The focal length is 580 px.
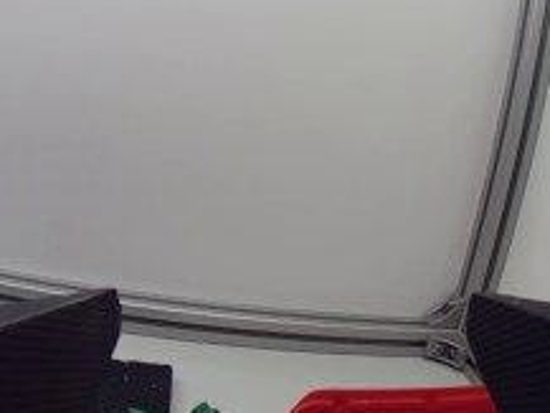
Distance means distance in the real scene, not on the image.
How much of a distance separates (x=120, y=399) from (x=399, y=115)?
0.438m

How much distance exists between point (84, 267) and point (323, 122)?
333 mm

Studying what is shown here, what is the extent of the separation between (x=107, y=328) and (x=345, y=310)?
2.118 feet

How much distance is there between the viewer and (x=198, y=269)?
690 mm

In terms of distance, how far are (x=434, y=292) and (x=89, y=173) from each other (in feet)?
1.504

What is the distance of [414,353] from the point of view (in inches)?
27.91

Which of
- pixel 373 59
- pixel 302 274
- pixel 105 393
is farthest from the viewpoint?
pixel 302 274

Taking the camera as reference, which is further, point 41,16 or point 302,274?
point 302,274

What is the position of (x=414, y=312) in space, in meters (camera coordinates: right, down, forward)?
(0.183, 0.143, 0.742)

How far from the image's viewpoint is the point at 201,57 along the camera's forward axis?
61.6 cm

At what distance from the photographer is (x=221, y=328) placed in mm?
671

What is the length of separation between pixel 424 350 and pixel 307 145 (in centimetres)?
30.3

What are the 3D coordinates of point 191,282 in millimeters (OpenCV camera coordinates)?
(-101, 93, 693)

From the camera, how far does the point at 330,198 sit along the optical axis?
683 millimetres

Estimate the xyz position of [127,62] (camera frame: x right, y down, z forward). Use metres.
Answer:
(-0.163, -0.157, 0.608)

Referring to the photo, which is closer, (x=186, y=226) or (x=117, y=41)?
(x=117, y=41)

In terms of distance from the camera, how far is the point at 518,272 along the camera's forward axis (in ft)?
2.136

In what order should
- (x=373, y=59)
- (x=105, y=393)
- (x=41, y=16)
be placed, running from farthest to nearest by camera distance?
1. (x=373, y=59)
2. (x=41, y=16)
3. (x=105, y=393)

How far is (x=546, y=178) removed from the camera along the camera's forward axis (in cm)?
61.6

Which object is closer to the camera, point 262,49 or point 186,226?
point 262,49

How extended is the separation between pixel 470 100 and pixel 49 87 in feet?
1.630

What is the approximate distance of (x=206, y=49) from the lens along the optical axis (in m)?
0.614

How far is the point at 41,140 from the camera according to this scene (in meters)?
0.622
